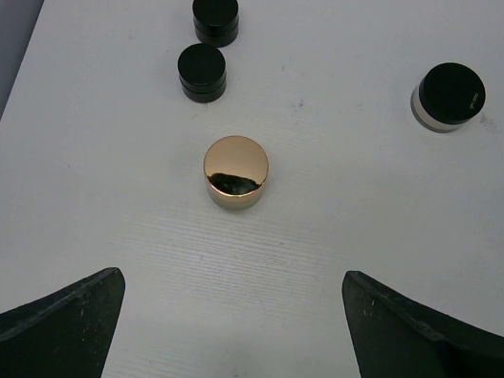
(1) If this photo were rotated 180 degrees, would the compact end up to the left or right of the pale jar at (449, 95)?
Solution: Right.
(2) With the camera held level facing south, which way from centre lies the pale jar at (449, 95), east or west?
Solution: West.
